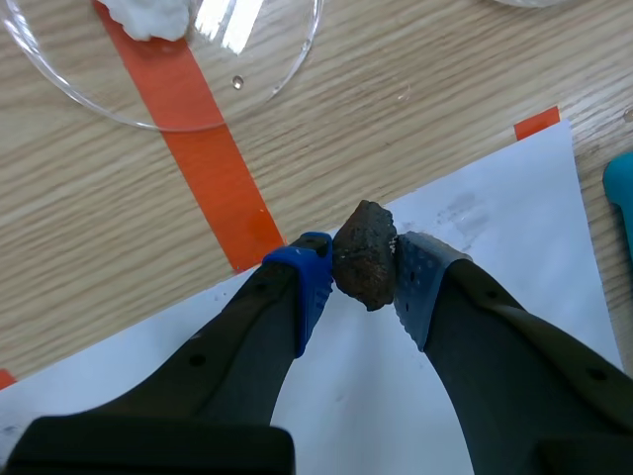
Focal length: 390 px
What's your best estimate of how long the mineral is in centimeters? -> 3.6
How far does the pale wood-grain table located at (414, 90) lie from the point of view of this shot in centimeters? -> 13.6
Who's farther from the camera here, the mineral or the smooth white paper sheet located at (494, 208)? -> smooth white paper sheet
The mineral width in centimeters? -> 2.1
Compute the norm of the vector from the mineral located at (364, 248) to the pale wood-grain table. I need it in centimeters. -> 5.9
